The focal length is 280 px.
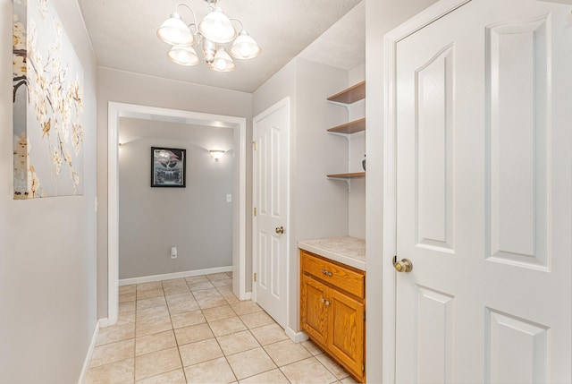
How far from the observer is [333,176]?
8.14 ft

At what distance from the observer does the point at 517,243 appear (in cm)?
101

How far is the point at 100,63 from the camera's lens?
8.57ft

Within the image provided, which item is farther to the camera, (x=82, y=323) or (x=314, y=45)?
(x=314, y=45)

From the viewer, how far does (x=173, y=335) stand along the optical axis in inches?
98.5

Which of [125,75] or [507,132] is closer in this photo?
[507,132]

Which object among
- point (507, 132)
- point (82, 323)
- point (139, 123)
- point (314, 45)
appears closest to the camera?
point (507, 132)

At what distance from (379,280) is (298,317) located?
1.12 metres

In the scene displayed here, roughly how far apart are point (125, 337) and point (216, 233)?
2092mm

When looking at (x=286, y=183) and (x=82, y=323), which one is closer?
(x=82, y=323)

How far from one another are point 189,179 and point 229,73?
191cm

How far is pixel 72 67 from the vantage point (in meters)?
1.56

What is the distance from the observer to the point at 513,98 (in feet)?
3.33

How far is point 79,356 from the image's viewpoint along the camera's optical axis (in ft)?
5.88

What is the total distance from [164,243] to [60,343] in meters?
2.76

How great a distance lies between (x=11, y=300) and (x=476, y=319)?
162cm

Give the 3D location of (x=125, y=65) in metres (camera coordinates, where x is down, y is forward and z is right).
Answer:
(-1.19, 2.66, -1.51)

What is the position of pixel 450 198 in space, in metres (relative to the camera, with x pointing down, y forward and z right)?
(0.03, 1.21, 0.71)

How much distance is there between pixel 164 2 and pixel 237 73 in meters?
1.09

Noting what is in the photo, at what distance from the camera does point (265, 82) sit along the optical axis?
3.01 m

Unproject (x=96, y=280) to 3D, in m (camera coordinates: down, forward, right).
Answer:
(0.81, 2.59, -1.74)

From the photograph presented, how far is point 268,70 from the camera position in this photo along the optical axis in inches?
108

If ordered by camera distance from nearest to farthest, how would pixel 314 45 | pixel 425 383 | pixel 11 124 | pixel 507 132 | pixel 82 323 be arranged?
1. pixel 11 124
2. pixel 507 132
3. pixel 425 383
4. pixel 82 323
5. pixel 314 45
